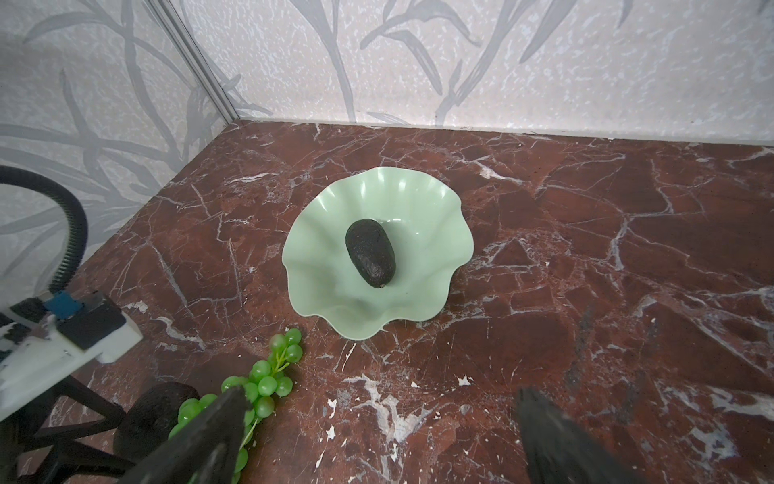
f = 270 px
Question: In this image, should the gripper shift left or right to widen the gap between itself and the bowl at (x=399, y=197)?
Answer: Left.

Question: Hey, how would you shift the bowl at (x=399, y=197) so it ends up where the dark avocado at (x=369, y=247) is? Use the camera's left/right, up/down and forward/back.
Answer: Left: 4.1 cm / down: 6.6 cm / back: 6.1 cm.

